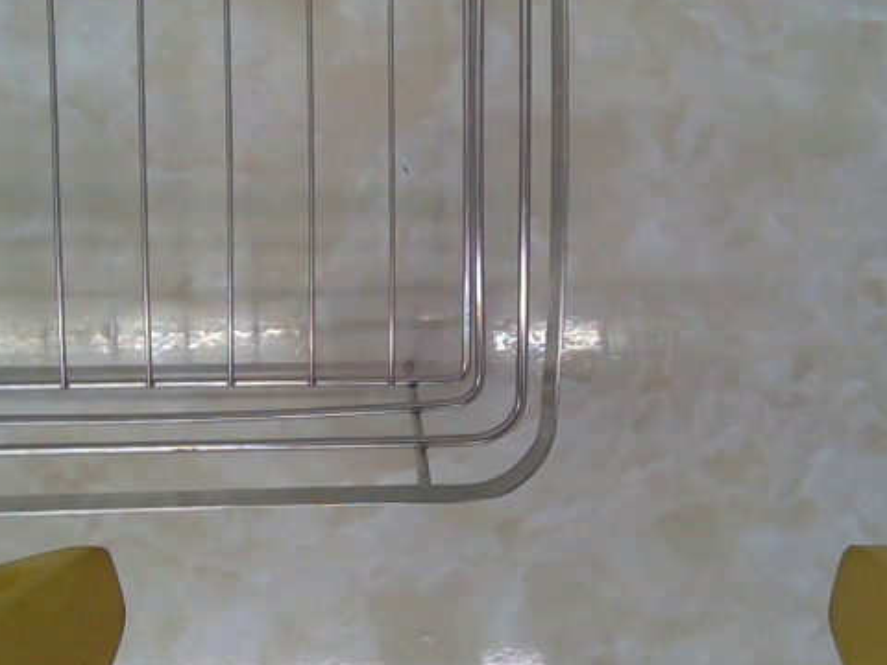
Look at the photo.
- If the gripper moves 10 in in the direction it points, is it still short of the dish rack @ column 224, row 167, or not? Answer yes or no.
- No.
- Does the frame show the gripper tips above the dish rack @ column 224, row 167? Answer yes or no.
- No.
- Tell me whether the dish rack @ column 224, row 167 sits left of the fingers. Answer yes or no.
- Yes.
